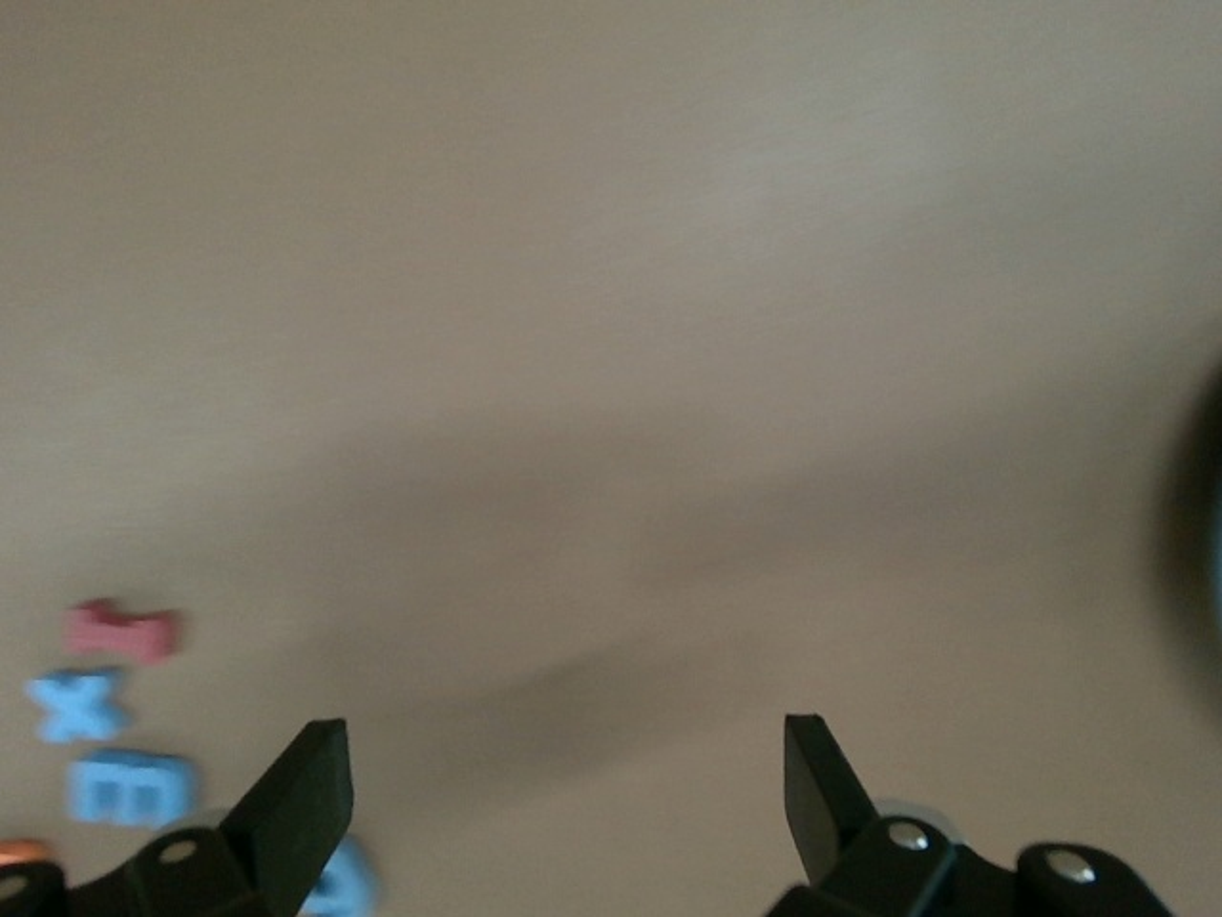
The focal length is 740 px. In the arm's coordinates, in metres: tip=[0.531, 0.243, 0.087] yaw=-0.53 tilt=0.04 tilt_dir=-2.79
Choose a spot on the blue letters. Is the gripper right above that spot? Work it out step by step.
Blue letters: pixel (128, 784)
Where the gripper would land: (588, 595)
Offset right in the image ≈ -0.163 m
Offset up in the image ≈ -0.066 m
Image right, in the arm's axes = (cos(yaw), sin(yaw)) = (cos(-0.53), sin(-0.53)) = (0.863, -0.506)
Image up, in the arm's axes = (-sin(yaw), cos(yaw)) = (0.506, 0.863)
Move = offset right · image right + offset up · image up = -0.163 · (0.863, -0.506) + (-0.066) · (0.506, 0.863) = (-0.174, 0.026) m
Goal = tip + move = (0.531, 0.243) + (-0.174, 0.026) = (0.357, 0.269) m
Length of the move = √((-0.174)² + 0.026²) = 0.176 m
Lined up (within 0.02 m)? 0.176 ≥ 0.02, so no
